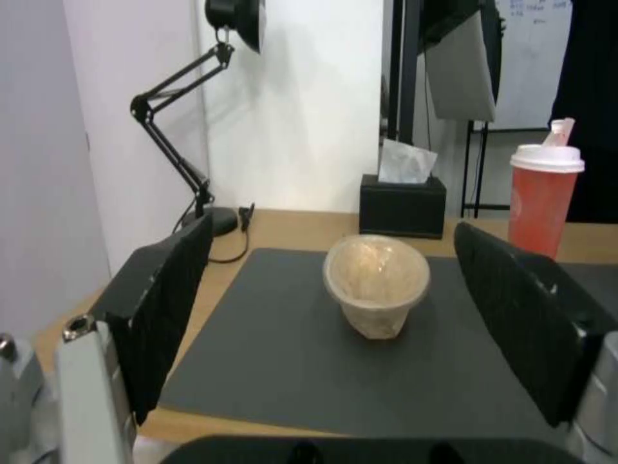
foreground pick, pixel (300, 151) vs pixel (399, 20): Pixel (300, 151)
pixel (263, 348) depth from viewpoint: 43.2 cm
pixel (421, 167) observed depth: 75.9 cm
estimated 3D distance, pixel (300, 151) to pixel (421, 167): 34.9 cm
more remote of pixel (372, 151) and pixel (489, 87): Pixel (489, 87)
